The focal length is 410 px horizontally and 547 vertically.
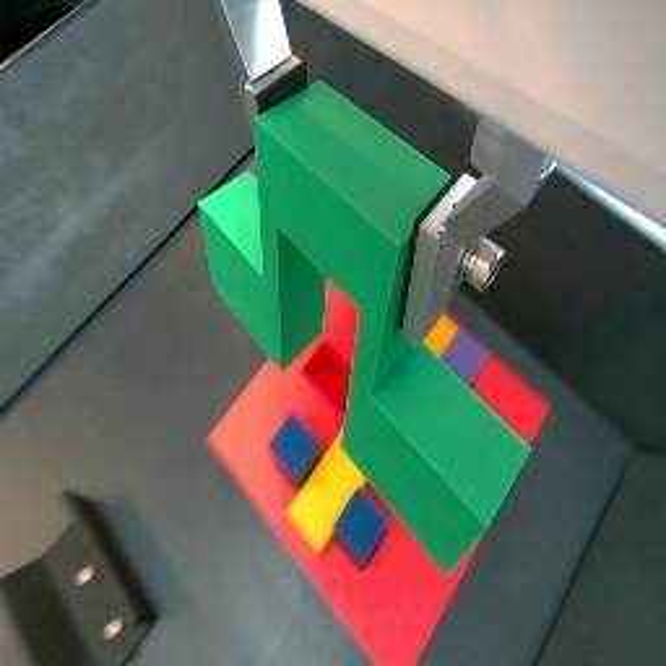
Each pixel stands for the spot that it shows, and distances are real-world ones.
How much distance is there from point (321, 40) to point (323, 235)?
15.81 inches

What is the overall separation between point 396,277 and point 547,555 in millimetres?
370

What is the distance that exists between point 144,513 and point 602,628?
42.9 cm

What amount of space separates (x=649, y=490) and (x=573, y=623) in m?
0.12

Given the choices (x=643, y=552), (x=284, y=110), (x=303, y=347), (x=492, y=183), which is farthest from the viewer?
(x=643, y=552)

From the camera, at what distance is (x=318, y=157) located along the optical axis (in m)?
0.13

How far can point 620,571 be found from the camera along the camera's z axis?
0.35m

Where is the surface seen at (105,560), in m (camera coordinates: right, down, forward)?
(-0.198, 0.154, 0.361)

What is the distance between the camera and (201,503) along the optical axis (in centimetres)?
41.9

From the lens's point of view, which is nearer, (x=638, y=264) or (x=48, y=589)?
(x=638, y=264)

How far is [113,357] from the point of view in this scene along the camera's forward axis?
48.0 cm

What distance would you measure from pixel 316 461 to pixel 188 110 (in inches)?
15.43

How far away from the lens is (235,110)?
0.56m

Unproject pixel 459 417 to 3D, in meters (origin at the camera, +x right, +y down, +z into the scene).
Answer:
(0.050, 0.024, 0.151)

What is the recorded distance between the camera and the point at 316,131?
0.13 meters

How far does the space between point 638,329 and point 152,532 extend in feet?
1.57

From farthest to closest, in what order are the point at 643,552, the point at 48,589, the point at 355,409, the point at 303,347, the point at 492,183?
the point at 48,589 > the point at 643,552 > the point at 303,347 > the point at 355,409 > the point at 492,183

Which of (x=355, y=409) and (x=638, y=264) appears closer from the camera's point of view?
(x=355, y=409)

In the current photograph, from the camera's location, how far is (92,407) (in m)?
0.46

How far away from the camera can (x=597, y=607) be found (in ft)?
1.14

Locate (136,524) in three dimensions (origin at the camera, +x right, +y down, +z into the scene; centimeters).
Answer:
(-19.5, 14.8, 41.5)

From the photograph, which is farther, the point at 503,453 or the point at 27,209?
the point at 27,209

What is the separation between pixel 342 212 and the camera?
0.398 ft
